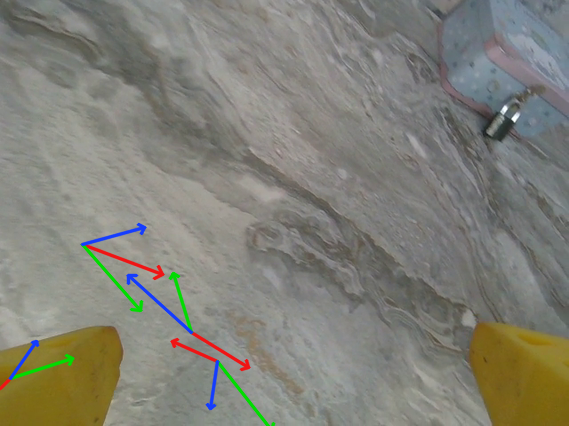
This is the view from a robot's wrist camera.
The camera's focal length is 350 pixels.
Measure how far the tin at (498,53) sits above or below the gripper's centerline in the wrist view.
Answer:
Up: 6.7 cm
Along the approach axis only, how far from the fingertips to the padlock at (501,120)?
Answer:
36.8 cm
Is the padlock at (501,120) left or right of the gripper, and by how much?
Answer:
Right: 25.7 cm
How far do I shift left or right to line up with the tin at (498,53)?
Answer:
Right: 22.2 cm
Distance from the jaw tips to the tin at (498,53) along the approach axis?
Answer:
34.7 cm
